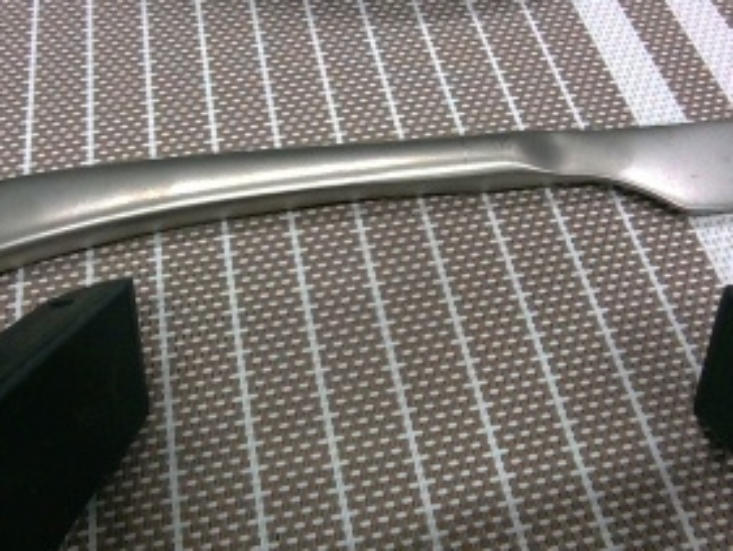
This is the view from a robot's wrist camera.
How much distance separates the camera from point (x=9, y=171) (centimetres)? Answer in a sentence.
The camera depth at point (x=9, y=171) is 11.5 cm.

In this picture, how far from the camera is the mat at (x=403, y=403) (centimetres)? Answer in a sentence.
The mat at (x=403, y=403) has a depth from the camera of 9.5 cm.

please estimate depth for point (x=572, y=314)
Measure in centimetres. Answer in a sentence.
The distance between the lens and point (x=572, y=314) is 10.2 cm.

